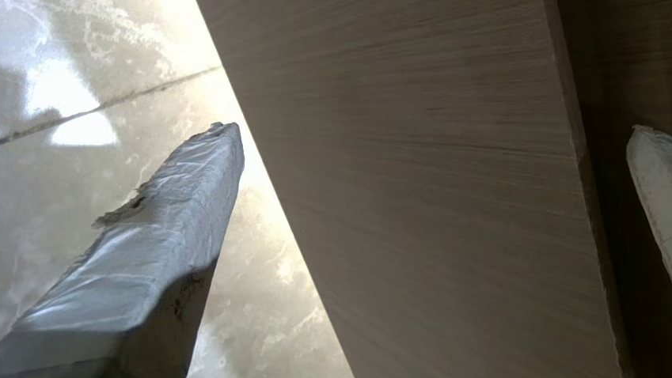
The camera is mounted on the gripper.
Prompt: Estimate the camera's range to pixel <499, 149>.
Response: About 0.141 m

Prompt: How far is pixel <551, 24> from where the picture was taken?
Response: About 0.116 m

Prompt: Would pixel <249, 221> be farther from the viewpoint than pixel <662, 376>?
Response: Yes

Prompt: please estimate depth for pixel <492, 69>
Response: About 0.131 m

Prompt: Guess how far pixel <80, 11> is from the lens.
Response: About 0.474 m

Prompt: Report the depth value at pixel <235, 298>.
Response: About 0.570 m

